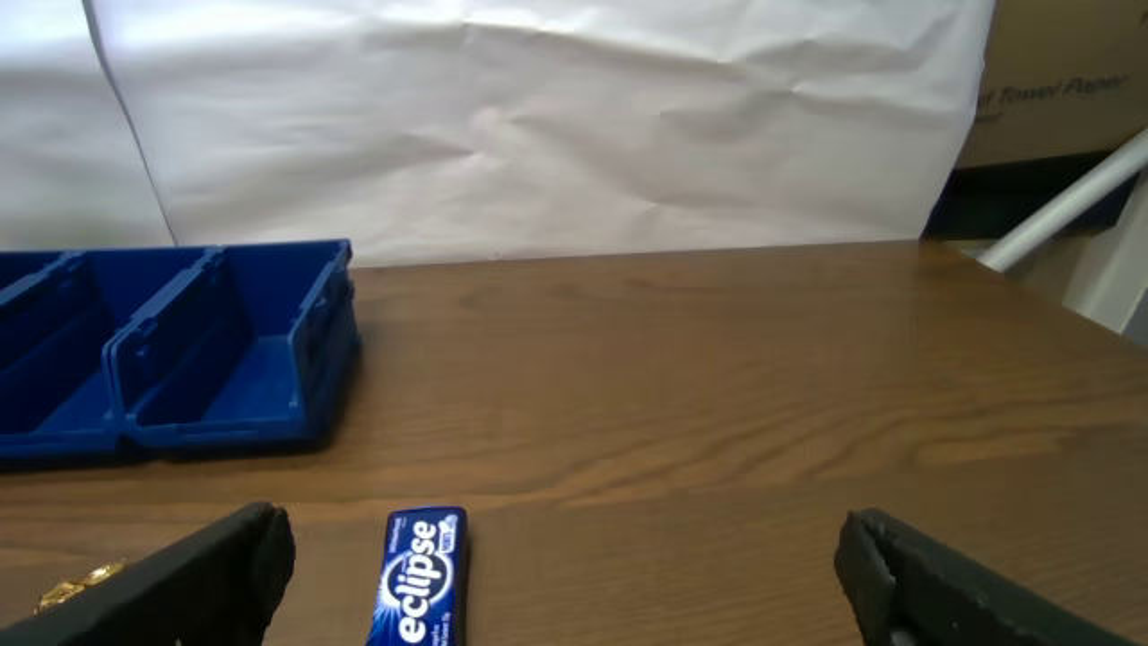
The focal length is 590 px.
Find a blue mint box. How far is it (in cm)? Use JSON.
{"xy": [420, 600], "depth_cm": 25.1}
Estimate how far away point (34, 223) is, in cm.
53.6
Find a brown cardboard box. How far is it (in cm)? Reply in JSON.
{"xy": [1062, 104], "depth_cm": 69.5}
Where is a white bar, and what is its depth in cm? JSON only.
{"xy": [1050, 223], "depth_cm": 77.6}
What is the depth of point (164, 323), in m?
0.358
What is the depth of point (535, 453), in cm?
36.6
